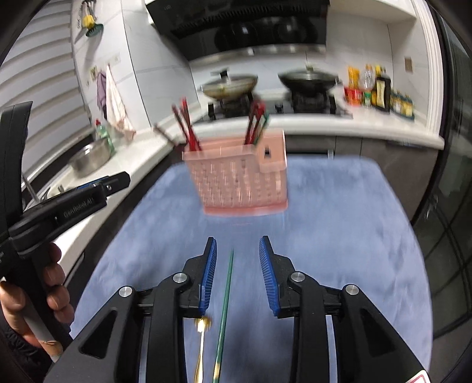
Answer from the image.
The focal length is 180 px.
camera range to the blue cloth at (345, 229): 11.7 inches
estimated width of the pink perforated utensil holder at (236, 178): 7.0 inches
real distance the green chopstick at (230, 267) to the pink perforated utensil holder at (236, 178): 6.1 inches
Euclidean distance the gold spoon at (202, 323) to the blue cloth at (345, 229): 11.5 inches
